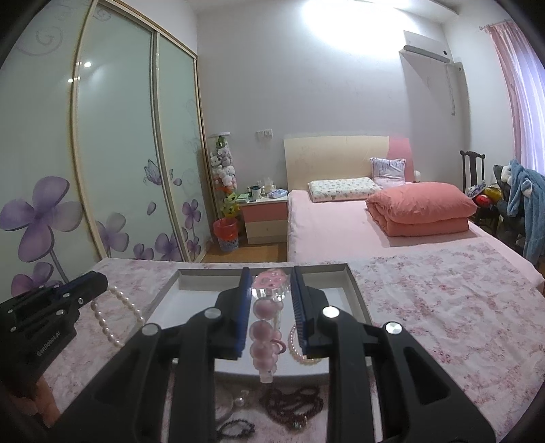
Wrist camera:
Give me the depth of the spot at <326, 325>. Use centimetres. 7 centimetres
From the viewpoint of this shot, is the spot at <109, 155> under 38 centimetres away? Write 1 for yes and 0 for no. 0
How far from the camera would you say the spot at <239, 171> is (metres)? 2.28 metres
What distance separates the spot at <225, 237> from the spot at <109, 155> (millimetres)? 1359 millimetres
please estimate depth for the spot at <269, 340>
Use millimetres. 107 millimetres
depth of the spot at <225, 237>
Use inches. 80 inches
